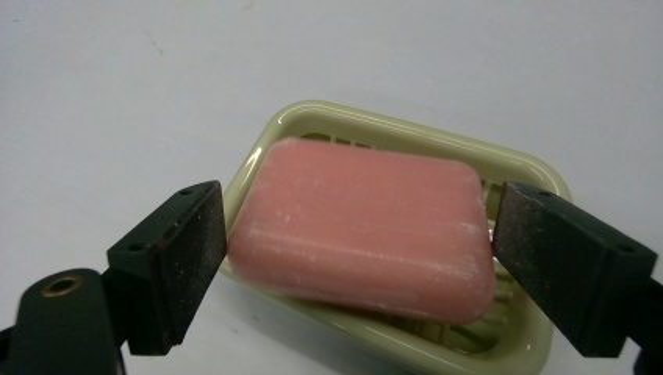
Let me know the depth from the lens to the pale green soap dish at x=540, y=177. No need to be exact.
0.12 meters
